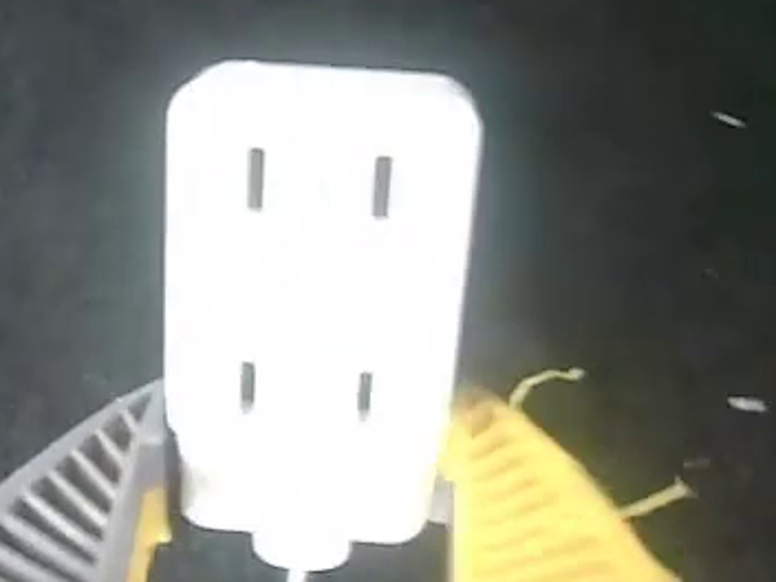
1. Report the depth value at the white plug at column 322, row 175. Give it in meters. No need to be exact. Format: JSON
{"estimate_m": 0.10}
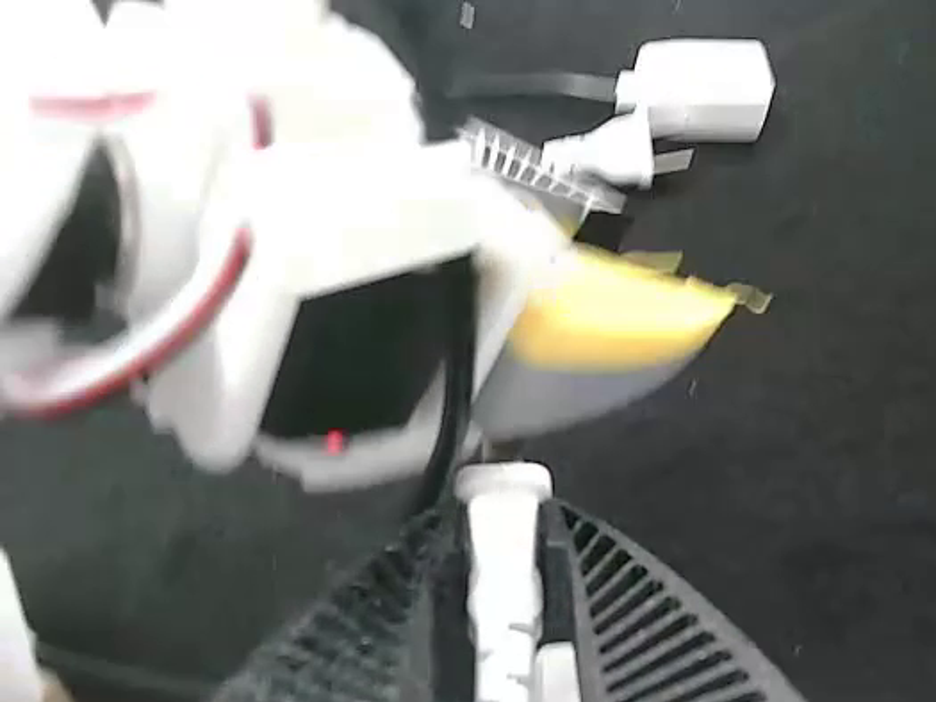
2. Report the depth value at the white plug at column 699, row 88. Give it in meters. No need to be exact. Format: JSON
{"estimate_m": 0.29}
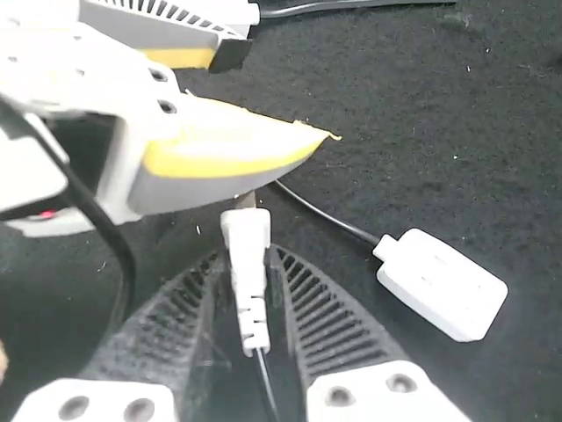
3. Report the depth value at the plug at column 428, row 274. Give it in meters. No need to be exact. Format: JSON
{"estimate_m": 0.17}
